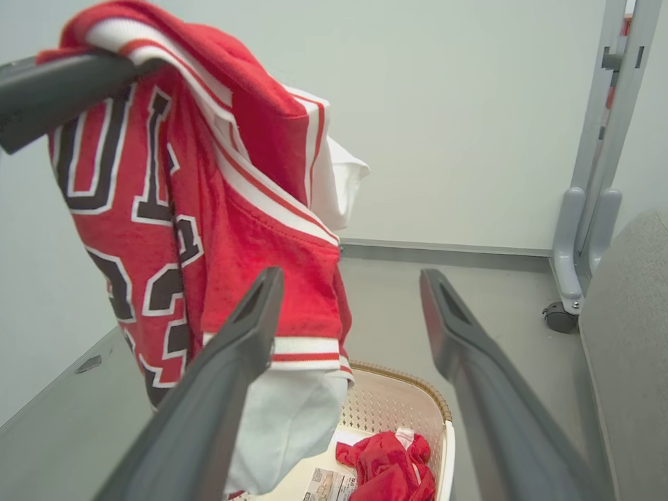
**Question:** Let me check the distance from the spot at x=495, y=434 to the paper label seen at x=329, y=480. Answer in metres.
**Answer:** 0.539 m.

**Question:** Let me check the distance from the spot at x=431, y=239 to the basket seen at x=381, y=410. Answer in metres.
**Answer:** 0.481 m.

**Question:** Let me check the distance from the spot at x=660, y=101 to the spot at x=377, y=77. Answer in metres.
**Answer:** 0.519 m.

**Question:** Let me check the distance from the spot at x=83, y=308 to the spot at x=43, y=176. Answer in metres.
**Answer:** 0.266 m.

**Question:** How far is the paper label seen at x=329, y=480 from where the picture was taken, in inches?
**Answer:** 19.7 in.

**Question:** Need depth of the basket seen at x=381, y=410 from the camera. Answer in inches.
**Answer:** 20.3 in.

